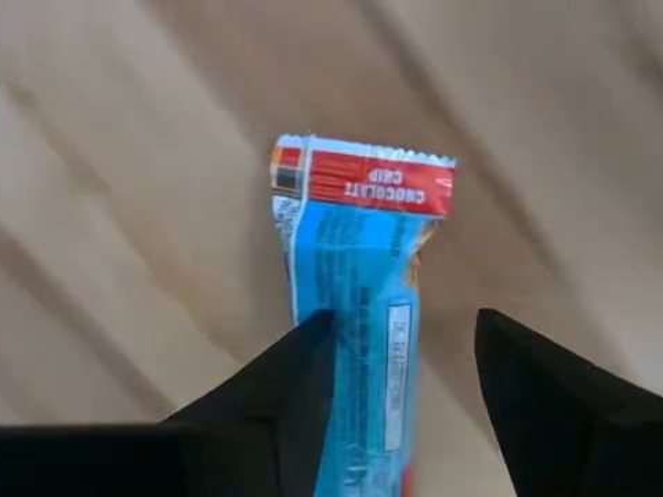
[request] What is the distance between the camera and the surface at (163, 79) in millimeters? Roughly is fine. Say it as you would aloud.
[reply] One hundred fifteen millimetres.
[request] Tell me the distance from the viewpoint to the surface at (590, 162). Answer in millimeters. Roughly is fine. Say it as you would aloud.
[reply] Ninety-two millimetres.
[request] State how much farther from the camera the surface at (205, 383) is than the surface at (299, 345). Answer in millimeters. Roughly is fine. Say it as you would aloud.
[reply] Sixty-eight millimetres.
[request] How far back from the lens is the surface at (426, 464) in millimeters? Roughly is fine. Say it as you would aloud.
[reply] One hundred thirty-seven millimetres.
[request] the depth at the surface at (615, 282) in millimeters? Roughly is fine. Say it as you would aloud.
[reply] One hundred millimetres.
